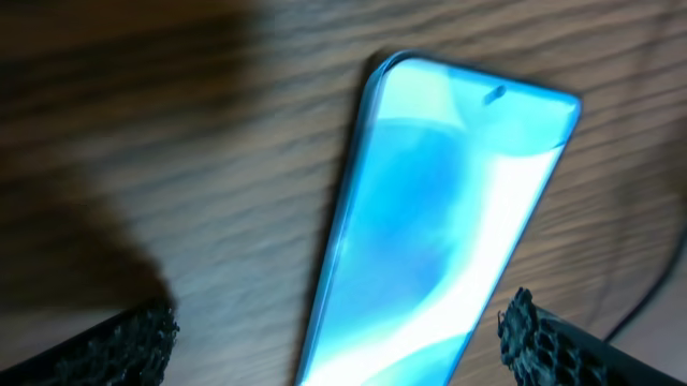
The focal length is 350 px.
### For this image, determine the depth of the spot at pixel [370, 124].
8.8 cm

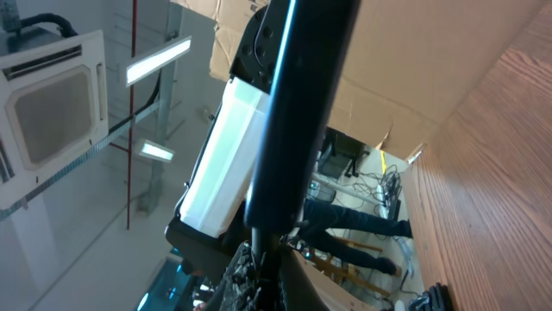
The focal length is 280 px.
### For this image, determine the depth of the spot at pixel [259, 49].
20.9 cm

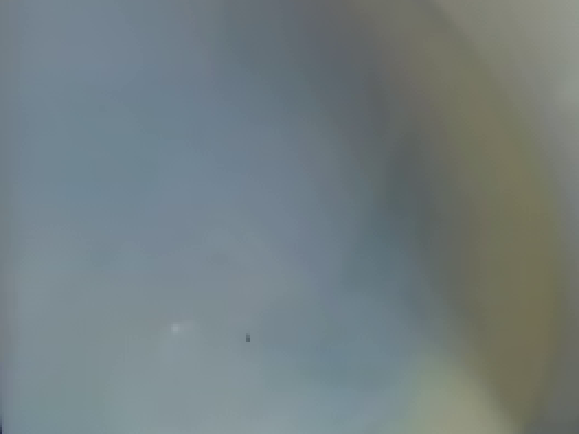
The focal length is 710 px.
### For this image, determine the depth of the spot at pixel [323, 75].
7.1 cm

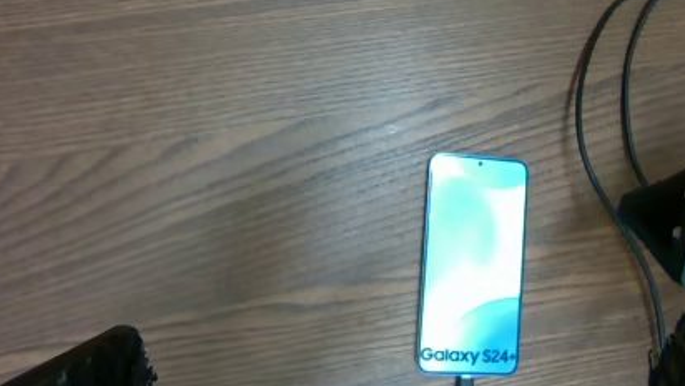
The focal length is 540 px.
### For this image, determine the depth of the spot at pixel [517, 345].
38.7 cm

